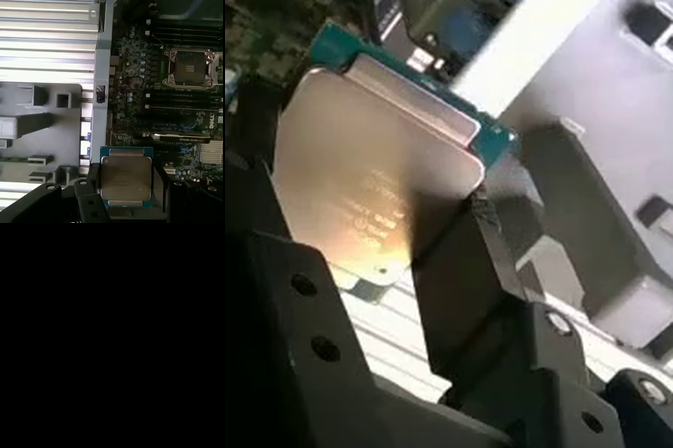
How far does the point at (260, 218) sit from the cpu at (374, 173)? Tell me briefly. Best guess: 4.8 cm.
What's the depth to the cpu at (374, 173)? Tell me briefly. The cpu at (374, 173) sits about 14.6 cm away.
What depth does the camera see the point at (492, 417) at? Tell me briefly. Close to 10.9 cm.
